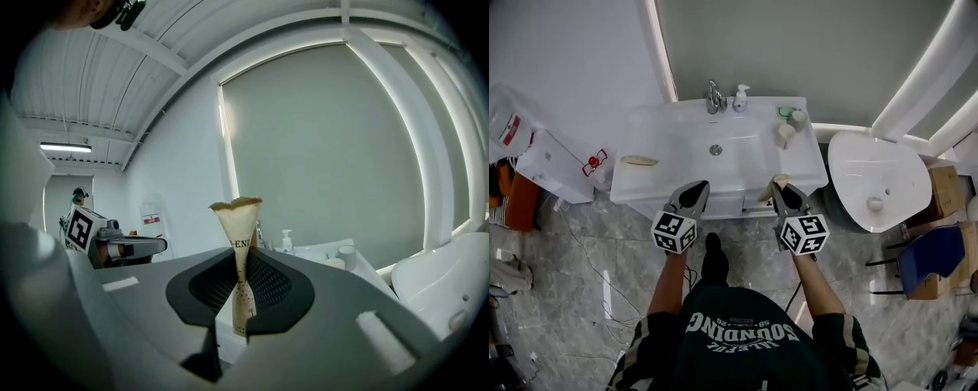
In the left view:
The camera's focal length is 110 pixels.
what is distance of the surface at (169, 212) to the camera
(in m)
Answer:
Relative to the camera, the surface at (169, 212) sits at a depth of 1.191 m.
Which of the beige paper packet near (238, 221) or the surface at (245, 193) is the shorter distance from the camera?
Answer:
The nearer to the camera, of the beige paper packet near (238, 221) and the surface at (245, 193), is the beige paper packet near (238, 221).
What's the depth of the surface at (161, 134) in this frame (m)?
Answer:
The distance between the lens and the surface at (161, 134) is 1.409 m.
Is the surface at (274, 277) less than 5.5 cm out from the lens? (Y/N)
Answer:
N
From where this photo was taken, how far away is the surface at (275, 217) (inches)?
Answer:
Looking through the camera, the surface at (275, 217) is about 31.8 in away.
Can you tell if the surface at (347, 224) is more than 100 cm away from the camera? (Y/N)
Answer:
N
